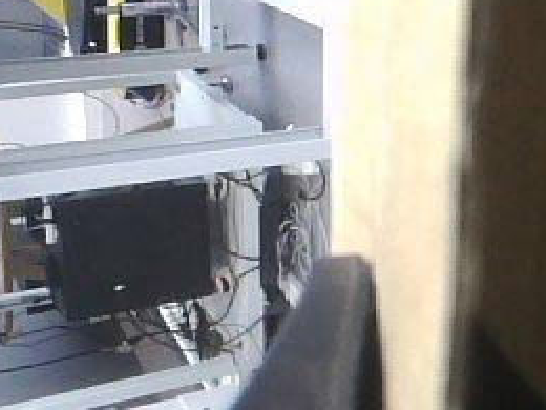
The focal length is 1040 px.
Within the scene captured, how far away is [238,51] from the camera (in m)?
2.90

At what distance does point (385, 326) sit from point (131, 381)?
2.74 metres

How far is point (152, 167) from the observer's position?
2.02m

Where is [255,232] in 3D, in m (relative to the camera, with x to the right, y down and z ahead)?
(-0.046, 0.070, 2.803)

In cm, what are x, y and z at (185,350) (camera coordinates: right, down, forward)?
(-24.6, 41.2, 314.4)

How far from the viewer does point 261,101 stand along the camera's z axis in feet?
9.39

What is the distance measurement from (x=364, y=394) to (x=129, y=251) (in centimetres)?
261.3

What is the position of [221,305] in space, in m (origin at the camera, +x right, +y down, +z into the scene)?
(-0.140, 0.277, 3.010)

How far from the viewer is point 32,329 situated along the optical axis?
10.430ft

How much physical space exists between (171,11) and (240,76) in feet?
1.21

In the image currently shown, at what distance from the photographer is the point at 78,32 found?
3.36 meters

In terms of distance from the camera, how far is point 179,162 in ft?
6.71

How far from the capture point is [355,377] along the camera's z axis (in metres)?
0.09

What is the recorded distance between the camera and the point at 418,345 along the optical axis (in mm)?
94

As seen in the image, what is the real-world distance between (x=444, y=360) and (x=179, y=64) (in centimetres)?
294.6

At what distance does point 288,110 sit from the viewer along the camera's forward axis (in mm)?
2676

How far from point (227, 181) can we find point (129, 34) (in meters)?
0.82
